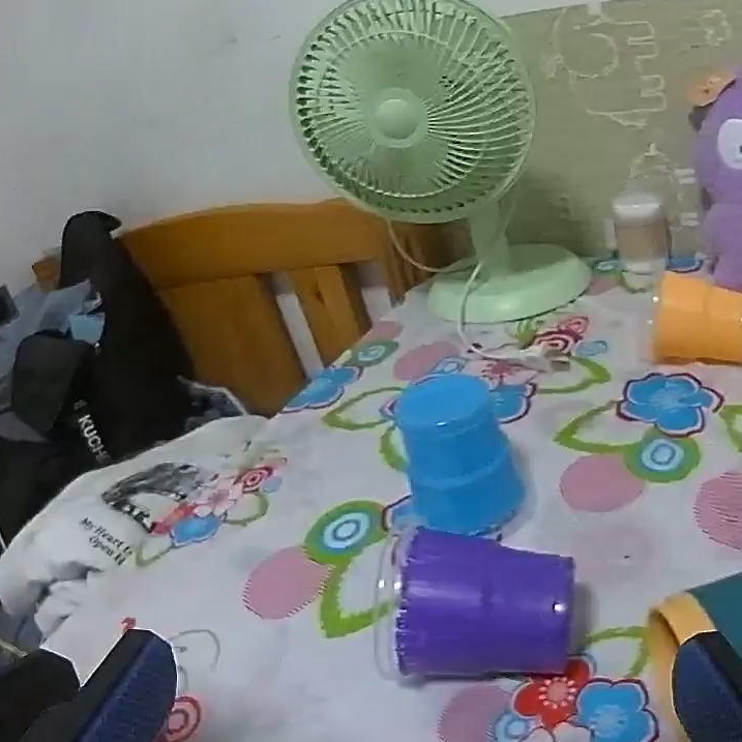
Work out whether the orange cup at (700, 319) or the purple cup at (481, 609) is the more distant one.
The orange cup is further away.

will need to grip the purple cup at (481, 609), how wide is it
Something like 7.2 centimetres.

